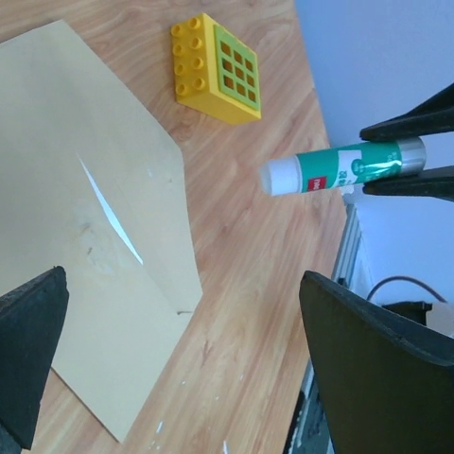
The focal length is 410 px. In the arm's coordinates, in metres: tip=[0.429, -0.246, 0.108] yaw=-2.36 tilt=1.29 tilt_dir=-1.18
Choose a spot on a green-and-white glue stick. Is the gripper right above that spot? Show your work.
Green-and-white glue stick: at (367, 161)
Going straight down, the gripper lands at: (28, 287)
Offset right in the picture ≈ 0.073 m
Offset up in the picture ≈ 0.058 m
Picture right, in the arm's axes = (cos(yaw), sin(yaw)) = (cos(-2.36), sin(-2.36)) = (-0.710, -0.704)
Picture up, in the arm's axes = (-sin(yaw), cos(yaw)) = (0.704, -0.710)
Move = offset right × picture right + offset up × picture up = 0.073 × (-0.710, -0.704) + 0.058 × (0.704, -0.710) = (-0.011, -0.093) m
Goal = tip + move = (0.429, -0.246) + (-0.011, -0.093) = (0.418, -0.339) m
Distance to move = √((-0.011)² + (-0.093)²) = 0.094 m
Lined up (within 0.02 m)? 0.094 ≥ 0.02, so no
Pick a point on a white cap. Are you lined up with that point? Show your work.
White cap: at (281, 172)
Going straight down, the gripper lands at: (28, 287)
Offset right in the picture ≈ 0.051 m
Offset up in the picture ≈ 0.053 m
Picture right, in the arm's axes = (cos(yaw), sin(yaw)) = (cos(-2.36), sin(-2.36)) = (-0.710, -0.704)
Picture up, in the arm's axes = (-sin(yaw), cos(yaw)) = (0.704, -0.710)
Move = offset right × picture right + offset up × picture up = 0.051 × (-0.710, -0.704) + 0.053 × (0.704, -0.710) = (0.001, -0.074) m
Goal = tip + move = (0.429, -0.246) + (0.001, -0.074) = (0.430, -0.320) m
Distance to move = √(0.001² + (-0.074)²) = 0.074 m
Lined up (within 0.02 m)? 0.074 ≥ 0.02, so no
